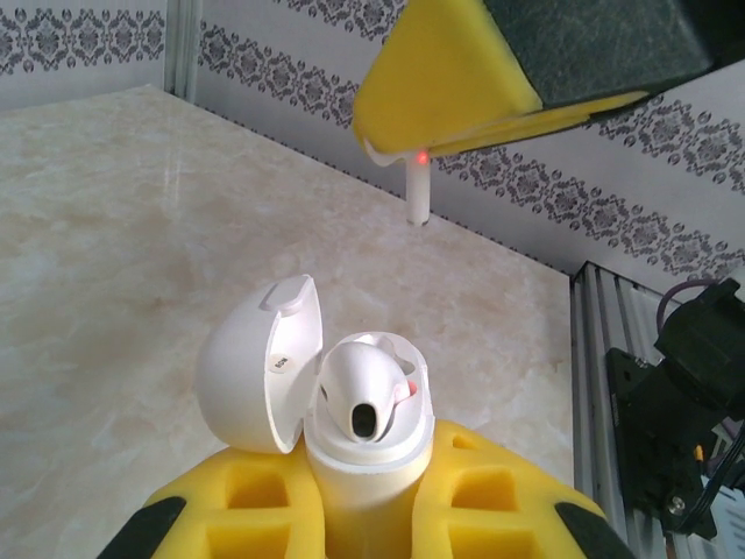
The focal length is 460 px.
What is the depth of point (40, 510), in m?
0.236
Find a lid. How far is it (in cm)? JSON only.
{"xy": [260, 358], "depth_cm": 6.4}
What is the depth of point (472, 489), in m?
0.070
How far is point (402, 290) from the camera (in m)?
0.489
